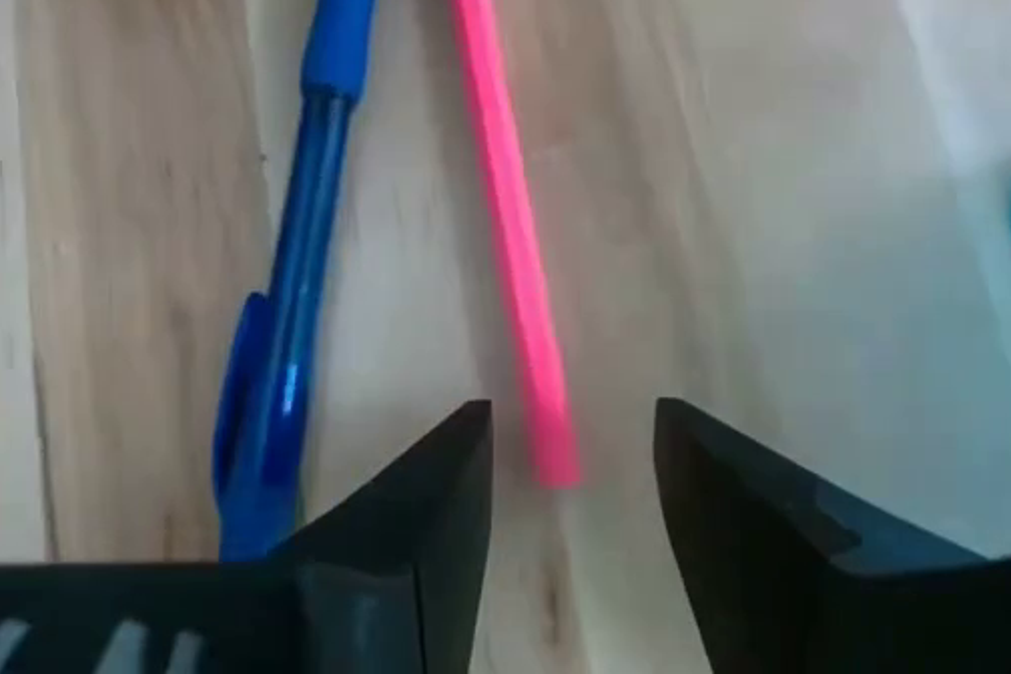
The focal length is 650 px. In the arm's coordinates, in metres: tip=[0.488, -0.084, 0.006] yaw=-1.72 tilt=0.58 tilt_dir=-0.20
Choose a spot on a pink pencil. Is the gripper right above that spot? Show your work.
Pink pencil: at (550, 422)
Going straight down, the gripper lands at: (576, 427)
Gap right in the image ≈ -0.004 m
Gap up in the image ≈ 0.001 m
Image right, in the arm's axes = (cos(yaw), sin(yaw)) = (cos(-1.72), sin(-1.72)) = (-0.149, -0.989)
Image up, in the arm's axes = (-sin(yaw), cos(yaw)) = (0.989, -0.149)
Move = gap right * image right + gap up * image up = -0.004 * (-0.149, -0.989) + 0.001 * (0.989, -0.149) = (0.002, 0.004) m
Target = tip + move = (0.488, -0.084) + (0.002, 0.004) = (0.490, -0.080) m
Length of the move = sqrt(0.002^2 + 0.004^2) = 0.004 m
Lined up (within 0.02 m)? 0.004 < 0.02, so yes
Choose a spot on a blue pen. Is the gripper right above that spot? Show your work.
Blue pen: at (259, 432)
Going straight down, the gripper lands at: (576, 427)
Gap right in the image ≈ -0.053 m
Gap up in the image ≈ -0.001 m
Image right, in the arm's axes = (cos(yaw), sin(yaw)) = (cos(-1.72), sin(-1.72)) = (-0.149, -0.989)
Image up, in the arm's axes = (-sin(yaw), cos(yaw)) = (0.989, -0.149)
Move = gap right * image right + gap up * image up = -0.053 * (-0.149, -0.989) + (-0.001) * (0.989, -0.149) = (0.007, 0.053) m
Target = tip + move = (0.488, -0.084) + (0.007, 0.053) = (0.495, -0.031) m
Length of the move = sqrt(0.007^2 + 0.053^2) = 0.053 m
Lined up (within 0.02 m)? 0.053 >= 0.02, so no
